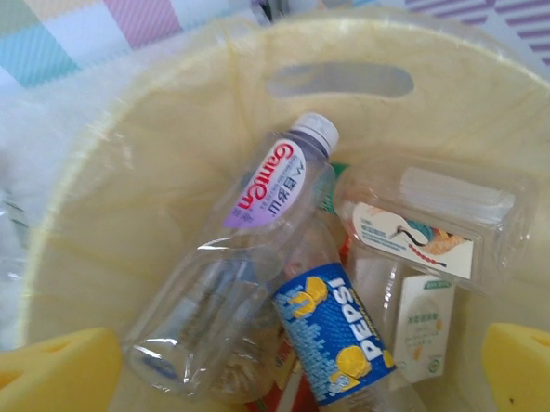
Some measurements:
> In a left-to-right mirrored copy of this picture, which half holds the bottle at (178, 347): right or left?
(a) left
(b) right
b
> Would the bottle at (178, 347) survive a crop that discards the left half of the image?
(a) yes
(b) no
b
